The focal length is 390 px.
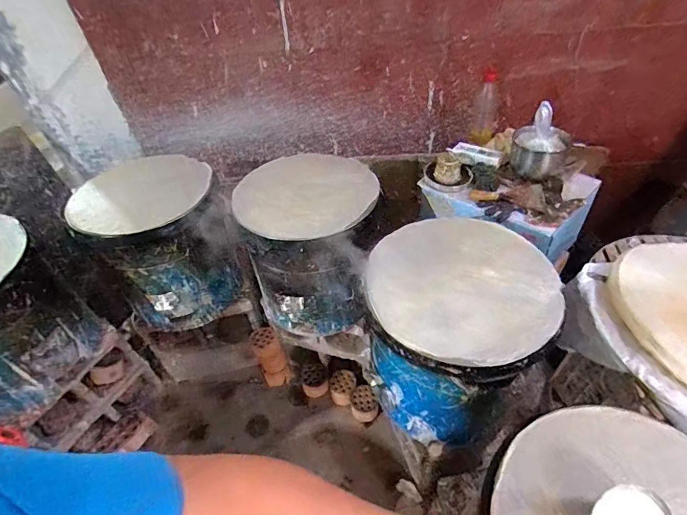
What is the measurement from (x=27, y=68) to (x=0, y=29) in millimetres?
117

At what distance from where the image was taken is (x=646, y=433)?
1.793 feet

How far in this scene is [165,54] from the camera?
1113 millimetres

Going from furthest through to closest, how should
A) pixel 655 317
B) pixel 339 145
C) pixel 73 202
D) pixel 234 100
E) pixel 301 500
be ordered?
pixel 339 145, pixel 234 100, pixel 73 202, pixel 655 317, pixel 301 500

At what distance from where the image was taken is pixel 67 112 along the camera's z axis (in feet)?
3.892

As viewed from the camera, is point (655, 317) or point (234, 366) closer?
point (655, 317)

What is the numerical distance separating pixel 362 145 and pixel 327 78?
0.271 metres

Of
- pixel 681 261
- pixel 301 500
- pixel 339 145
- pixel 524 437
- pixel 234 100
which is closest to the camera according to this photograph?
pixel 301 500

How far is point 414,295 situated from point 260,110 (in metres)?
0.805

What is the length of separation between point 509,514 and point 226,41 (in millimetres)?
1151

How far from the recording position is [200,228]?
993mm

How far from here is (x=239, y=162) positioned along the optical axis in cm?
139.9

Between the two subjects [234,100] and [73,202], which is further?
[234,100]

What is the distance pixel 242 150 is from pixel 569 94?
3.460 ft

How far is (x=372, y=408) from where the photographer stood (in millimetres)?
1329

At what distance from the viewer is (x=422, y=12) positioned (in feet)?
3.221

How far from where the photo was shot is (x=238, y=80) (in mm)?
1150

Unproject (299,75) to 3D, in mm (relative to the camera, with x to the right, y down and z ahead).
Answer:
(-123, -513, 1109)

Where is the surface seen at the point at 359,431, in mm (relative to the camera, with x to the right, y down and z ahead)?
(52, 588, 1322)

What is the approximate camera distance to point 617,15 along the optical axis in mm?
1010

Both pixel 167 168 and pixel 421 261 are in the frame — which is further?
pixel 167 168

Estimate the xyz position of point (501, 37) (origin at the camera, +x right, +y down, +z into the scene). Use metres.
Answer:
(0.420, -0.586, 1.045)

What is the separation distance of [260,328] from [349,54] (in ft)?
2.955
